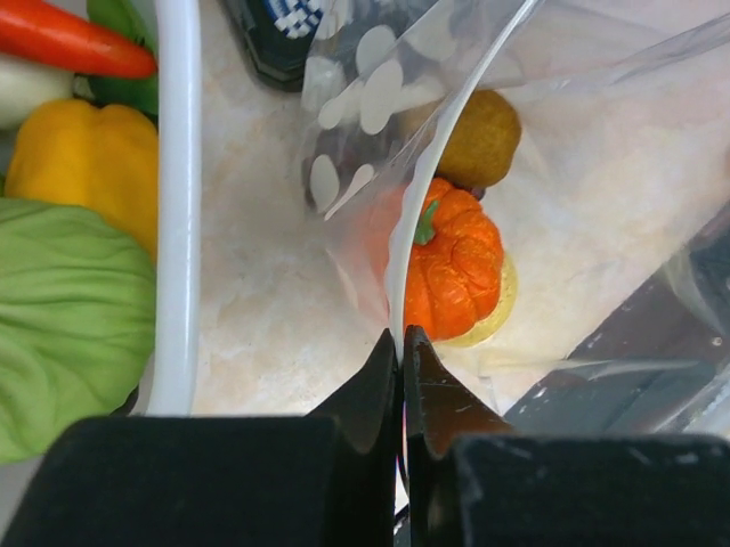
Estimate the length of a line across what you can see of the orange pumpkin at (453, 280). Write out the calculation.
True size: about 7.1 cm
Endpoints: (448, 339), (463, 190)
Size in the image = sqrt((463 - 448)^2 + (339 - 190)^2) = 150 px
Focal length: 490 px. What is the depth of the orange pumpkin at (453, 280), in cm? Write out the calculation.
Distance from the camera = focal length * true size / size in the image = 490 * 7.1 / 150 = 23.2 cm
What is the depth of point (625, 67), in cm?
40.3
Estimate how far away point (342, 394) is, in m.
0.093
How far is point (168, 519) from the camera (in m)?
0.030
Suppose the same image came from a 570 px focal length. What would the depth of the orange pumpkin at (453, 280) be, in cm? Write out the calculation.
Distance from the camera = focal length * true size / size in the image = 570 * 7.1 / 150 = 27.0 cm
